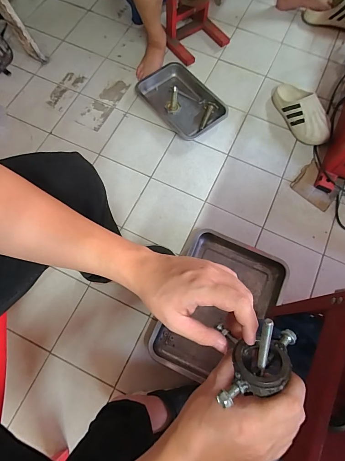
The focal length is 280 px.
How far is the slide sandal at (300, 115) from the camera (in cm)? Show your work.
Edges: (282, 84), (321, 144)
True size ≈ 24.8 cm
Size in pixels = √((321 − 282)² + (144 − 84)²) = 72 px
Depth = focal length × true size ÷ size in pixels = 280 × 24.8 ÷ 72 = 96.4 cm
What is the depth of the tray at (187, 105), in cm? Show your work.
Edges: (155, 71), (210, 129)
True size ≈ 28.9 cm
Size in pixels = √((210 − 155)² + (129 − 71)²) = 80 px
Depth = focal length × true size ÷ size in pixels = 280 × 28.9 ÷ 80 = 101.2 cm
